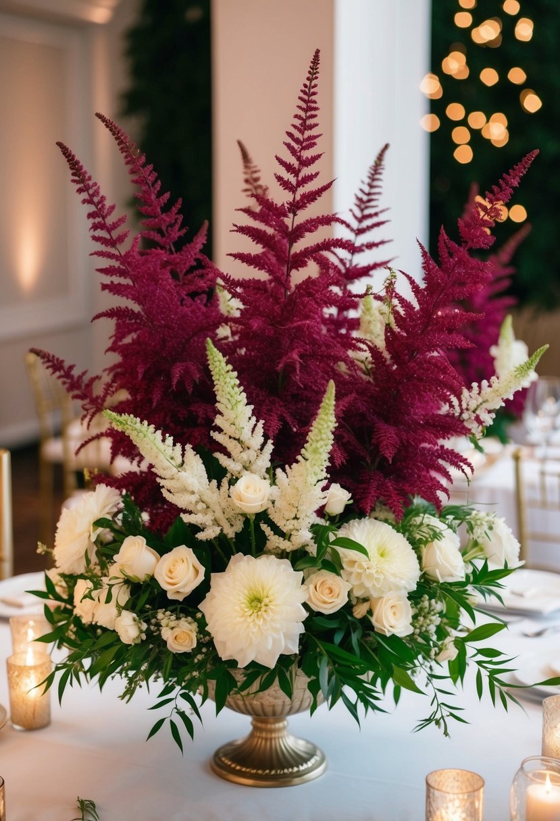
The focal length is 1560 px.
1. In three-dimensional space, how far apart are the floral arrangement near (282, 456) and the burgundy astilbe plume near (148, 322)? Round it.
19 cm
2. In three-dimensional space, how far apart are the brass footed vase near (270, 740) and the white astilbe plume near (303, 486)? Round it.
34 cm
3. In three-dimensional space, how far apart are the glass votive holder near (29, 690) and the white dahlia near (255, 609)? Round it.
33 cm
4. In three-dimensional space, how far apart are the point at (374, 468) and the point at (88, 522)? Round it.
29 cm
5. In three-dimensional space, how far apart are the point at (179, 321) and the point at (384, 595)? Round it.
34 cm
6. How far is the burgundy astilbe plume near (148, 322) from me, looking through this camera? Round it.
155 cm
